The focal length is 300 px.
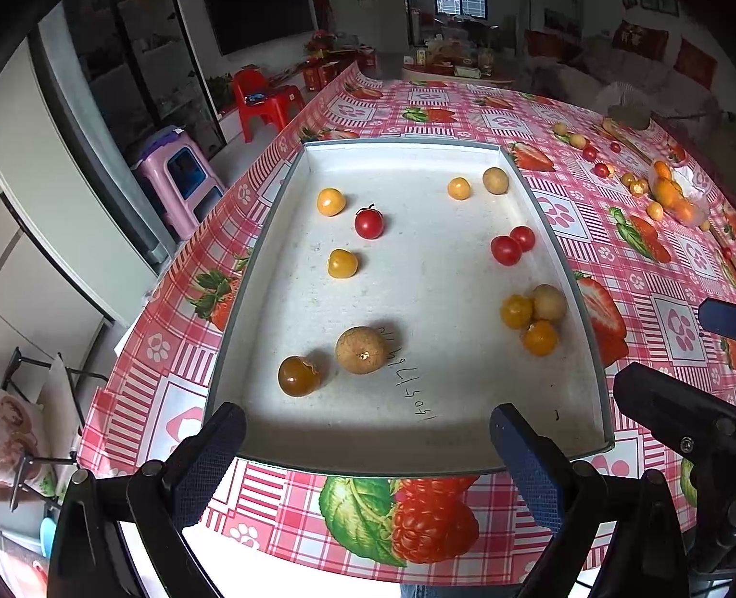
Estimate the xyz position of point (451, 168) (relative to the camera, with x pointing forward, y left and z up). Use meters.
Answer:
(0.283, -0.088, 0.139)

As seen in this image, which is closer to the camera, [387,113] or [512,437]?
[512,437]

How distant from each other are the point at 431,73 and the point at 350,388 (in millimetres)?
1876

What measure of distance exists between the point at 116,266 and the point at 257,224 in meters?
1.09

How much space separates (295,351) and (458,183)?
19.7cm

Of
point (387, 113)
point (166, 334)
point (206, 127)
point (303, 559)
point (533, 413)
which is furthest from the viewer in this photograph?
point (206, 127)

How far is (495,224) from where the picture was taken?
9.15 inches

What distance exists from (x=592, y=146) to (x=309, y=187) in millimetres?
471

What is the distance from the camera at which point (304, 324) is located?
0.618 ft

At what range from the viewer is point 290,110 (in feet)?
5.54

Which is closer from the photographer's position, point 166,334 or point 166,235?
point 166,334

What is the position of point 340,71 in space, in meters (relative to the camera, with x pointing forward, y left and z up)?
(2.541, 0.291, 2.500)

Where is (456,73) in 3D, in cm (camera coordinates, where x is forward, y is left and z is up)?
(130.3, -50.5, 131.7)

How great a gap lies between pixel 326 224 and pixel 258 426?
16.7cm

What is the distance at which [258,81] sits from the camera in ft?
5.24

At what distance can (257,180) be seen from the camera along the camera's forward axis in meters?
0.25

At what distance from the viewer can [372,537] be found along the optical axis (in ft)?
0.37

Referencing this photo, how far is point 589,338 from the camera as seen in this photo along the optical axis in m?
0.14

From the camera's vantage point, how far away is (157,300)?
15.3 centimetres

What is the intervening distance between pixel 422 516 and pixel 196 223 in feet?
4.73

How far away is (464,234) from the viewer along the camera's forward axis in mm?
226

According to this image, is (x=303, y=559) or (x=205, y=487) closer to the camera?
(x=205, y=487)

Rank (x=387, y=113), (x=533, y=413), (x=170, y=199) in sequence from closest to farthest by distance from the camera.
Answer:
(x=533, y=413), (x=387, y=113), (x=170, y=199)
